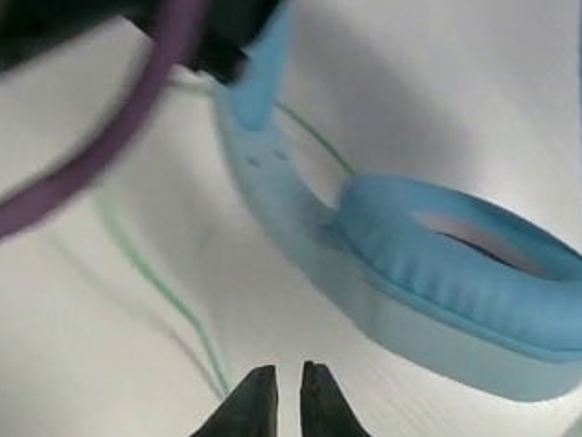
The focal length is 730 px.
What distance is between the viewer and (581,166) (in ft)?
1.455

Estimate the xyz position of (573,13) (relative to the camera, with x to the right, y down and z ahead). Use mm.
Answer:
(173, -125, 450)

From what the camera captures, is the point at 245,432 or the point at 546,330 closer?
the point at 245,432

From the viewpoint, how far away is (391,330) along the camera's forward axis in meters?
0.248

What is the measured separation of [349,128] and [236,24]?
19.5cm

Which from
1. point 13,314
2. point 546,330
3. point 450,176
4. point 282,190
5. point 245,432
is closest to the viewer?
point 245,432

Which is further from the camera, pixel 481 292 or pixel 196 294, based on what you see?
pixel 196 294

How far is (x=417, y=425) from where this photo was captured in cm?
42.3

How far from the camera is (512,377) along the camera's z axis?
0.240 m

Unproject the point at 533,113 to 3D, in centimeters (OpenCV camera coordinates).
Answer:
(14.7, -6.3, 44.3)

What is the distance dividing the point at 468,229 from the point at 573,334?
0.053 m

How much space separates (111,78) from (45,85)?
0.119 feet

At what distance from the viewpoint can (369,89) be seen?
1.424ft

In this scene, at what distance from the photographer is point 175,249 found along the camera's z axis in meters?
0.417

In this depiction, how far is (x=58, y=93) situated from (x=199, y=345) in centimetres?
16.2

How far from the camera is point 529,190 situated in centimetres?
43.9

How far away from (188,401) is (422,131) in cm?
20.8

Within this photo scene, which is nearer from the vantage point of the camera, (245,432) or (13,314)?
(245,432)

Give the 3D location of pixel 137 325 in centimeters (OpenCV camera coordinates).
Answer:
(-8.7, 6.1, 41.2)

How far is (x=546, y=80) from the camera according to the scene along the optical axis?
0.445m

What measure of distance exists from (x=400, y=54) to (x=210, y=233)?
0.153m

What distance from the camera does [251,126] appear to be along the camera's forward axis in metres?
0.297

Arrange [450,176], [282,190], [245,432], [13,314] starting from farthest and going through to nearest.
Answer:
1. [450,176]
2. [13,314]
3. [282,190]
4. [245,432]
